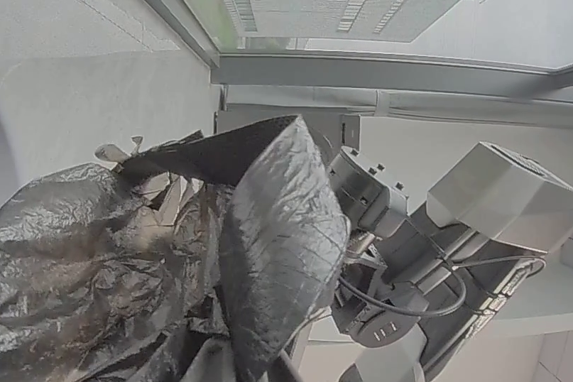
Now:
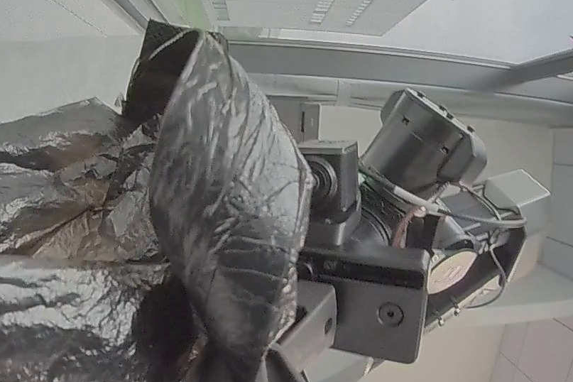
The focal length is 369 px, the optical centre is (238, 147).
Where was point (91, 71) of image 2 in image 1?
[142, 87]
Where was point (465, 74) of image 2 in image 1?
[502, 81]
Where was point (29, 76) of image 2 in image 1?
[88, 95]
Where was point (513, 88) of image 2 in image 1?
[552, 94]
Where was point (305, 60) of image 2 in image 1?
[345, 72]
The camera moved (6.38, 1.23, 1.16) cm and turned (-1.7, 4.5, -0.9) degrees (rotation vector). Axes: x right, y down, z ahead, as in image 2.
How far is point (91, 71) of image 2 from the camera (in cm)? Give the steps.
In image 1: (142, 87)
Lens distortion: too large to triangulate
Depth ≈ 99.1 cm
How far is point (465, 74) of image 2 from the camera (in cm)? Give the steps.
In image 1: (502, 81)
Lens distortion: too large to triangulate
Depth ≈ 183.9 cm
